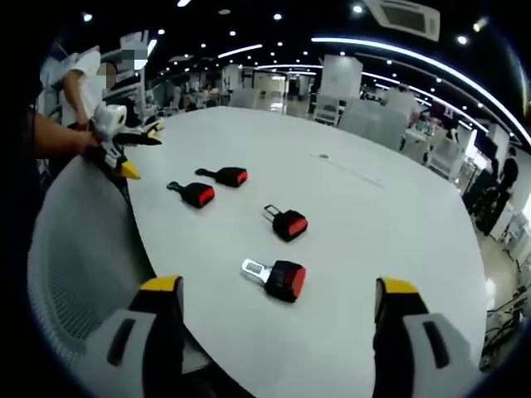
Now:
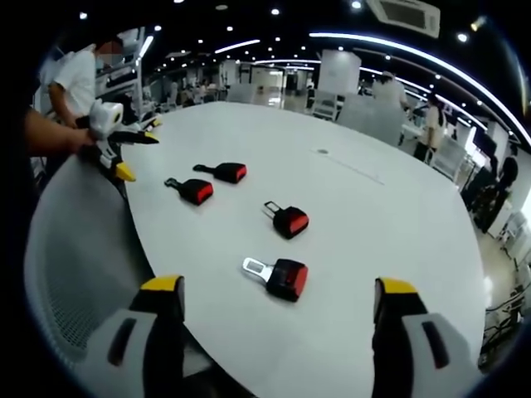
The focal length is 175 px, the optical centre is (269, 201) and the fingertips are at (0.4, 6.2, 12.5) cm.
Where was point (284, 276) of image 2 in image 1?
[281, 277]
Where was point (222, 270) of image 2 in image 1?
[222, 271]
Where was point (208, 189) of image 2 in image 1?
[210, 193]
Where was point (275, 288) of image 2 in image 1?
[273, 289]
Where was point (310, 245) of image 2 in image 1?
[309, 247]
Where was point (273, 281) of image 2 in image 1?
[271, 282]
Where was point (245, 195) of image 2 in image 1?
[245, 199]
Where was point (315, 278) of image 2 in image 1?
[314, 279]
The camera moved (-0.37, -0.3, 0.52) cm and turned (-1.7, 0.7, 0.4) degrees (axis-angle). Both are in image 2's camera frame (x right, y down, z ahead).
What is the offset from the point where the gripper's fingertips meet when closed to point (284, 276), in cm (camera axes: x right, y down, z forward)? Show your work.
Same point in image 1: (281, 277)
Lens distortion: small
Corrected for the turn = (281, 277) rotated by (1.7, -0.7, -0.4) degrees = (279, 271)
Shift in x = 279 - 284 = -5 px, too small to triangulate
Estimated depth ≈ 20.8 cm
Right of the camera ≈ 1.8 cm
Down from the camera ≈ 9.5 cm
From the fingertips = (right, down, depth) - fingertips = (1.8, 9.5, 20.8) - (0.4, 6.2, 12.5) = (1.4, 3.3, 8.3) cm
Would closing now pinch that exact spot? no
